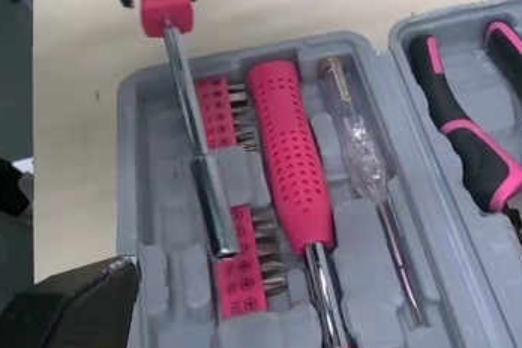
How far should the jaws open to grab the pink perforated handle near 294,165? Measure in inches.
0.8 inches

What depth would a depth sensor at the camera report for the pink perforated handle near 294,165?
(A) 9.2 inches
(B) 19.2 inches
(A) 9.2 inches

